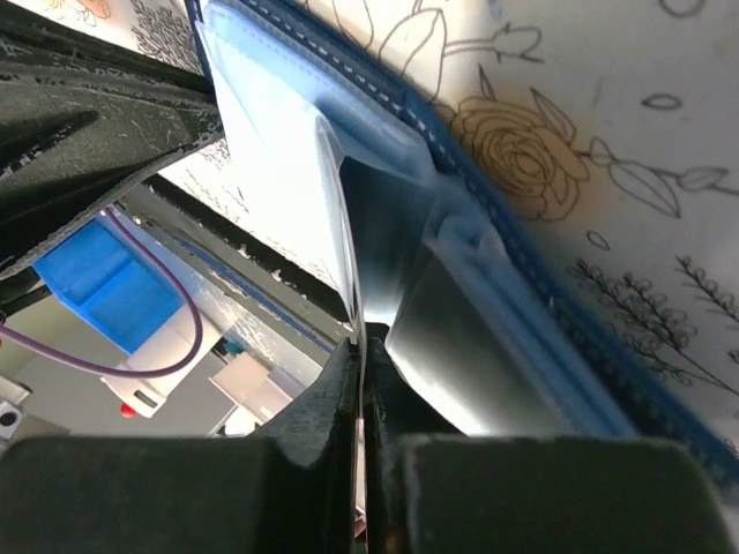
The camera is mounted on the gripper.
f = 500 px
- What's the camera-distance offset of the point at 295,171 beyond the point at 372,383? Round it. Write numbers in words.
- two centimetres
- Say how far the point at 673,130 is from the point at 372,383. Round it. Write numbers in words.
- seven centimetres
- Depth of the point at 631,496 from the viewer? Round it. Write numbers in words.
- three centimetres
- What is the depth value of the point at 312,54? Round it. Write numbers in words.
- ten centimetres
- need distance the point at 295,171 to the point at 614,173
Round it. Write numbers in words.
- seven centimetres
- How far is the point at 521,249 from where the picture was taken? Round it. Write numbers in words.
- nine centimetres
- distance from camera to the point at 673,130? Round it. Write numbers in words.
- six centimetres
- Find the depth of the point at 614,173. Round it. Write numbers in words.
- seven centimetres
